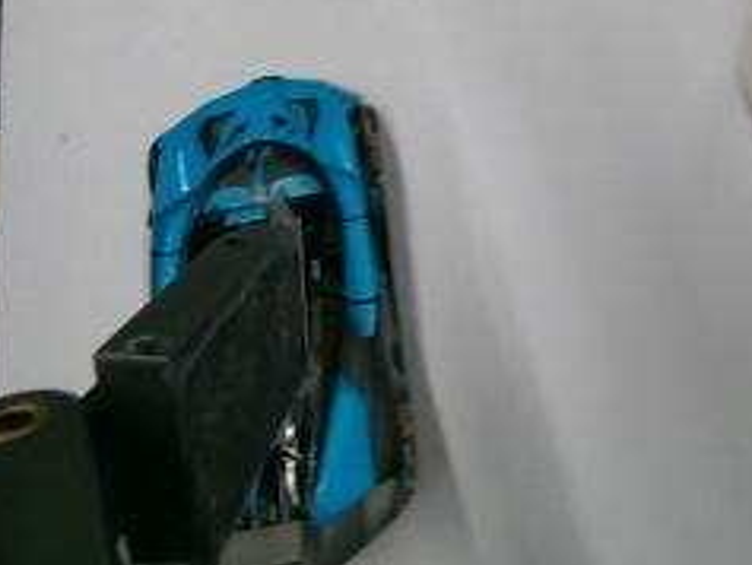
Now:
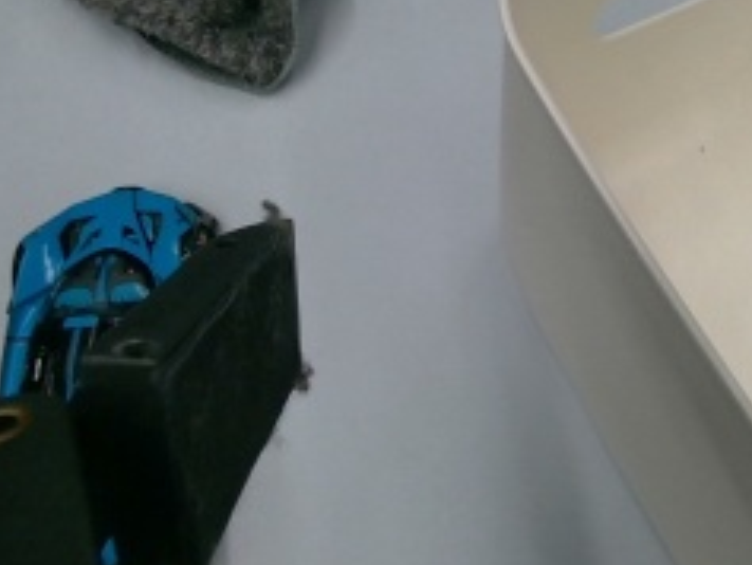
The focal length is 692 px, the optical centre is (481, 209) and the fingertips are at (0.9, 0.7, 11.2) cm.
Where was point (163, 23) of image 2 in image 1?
out of view
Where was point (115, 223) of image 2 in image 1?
[262, 114]
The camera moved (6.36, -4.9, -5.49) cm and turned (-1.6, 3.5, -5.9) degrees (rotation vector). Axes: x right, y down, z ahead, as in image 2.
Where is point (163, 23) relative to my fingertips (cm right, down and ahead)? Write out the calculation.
In image 1: out of view, so can't triangulate
Depth by eye ≈ 29.1 cm
Right of the camera = (x - centre x) · depth / focal length = (163 - 481) · 29.1 / 692 = -13.4 cm
Down from the camera = (y - centre y) · depth / focal length = (23 - 209) · 29.1 / 692 = -7.8 cm
From the fingertips = (right, down, depth) - fingertips = (-13.4, -7.8, 29.1) - (0.9, 0.7, 11.2) = (-14.3, -8.5, 17.9) cm
Is that point where the fingertips would close? no
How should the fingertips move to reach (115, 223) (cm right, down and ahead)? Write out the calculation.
In image 1: (262, 114)
Lens distortion: small
Corrected for the turn = (262, 114) rotated by (1.6, -3.5, 5.9) degrees = (226, 67)
Disparity in y = 67 - 223 = -156 px
Pixels from centre = 67 - 209 = -142 px
Depth = (focal length · move down - pixels from centre · move ahead) / disparity = (692 · (-4.9) - (-142) · (-5.49)) / (-156) = (-3390.8 - 779.58) / (-156) = -4170.38 / (-156) = 26.7 cm
Right of the camera = (x - centre x) · depth / focal length = (115 - 481) · 26.7 / 692 = -14.1 cm
Down from the camera = (y - centre y) · depth / focal length = (223 - 209) · 26.7 / 692 = 0.5 cm
From the fingertips = (right, down, depth) - fingertips = (-14.1, 0.5, 26.7) - (0.9, 0.7, 11.2) = (-15.0, -0.2, 15.5) cm
Is that point where the fingertips would close? no
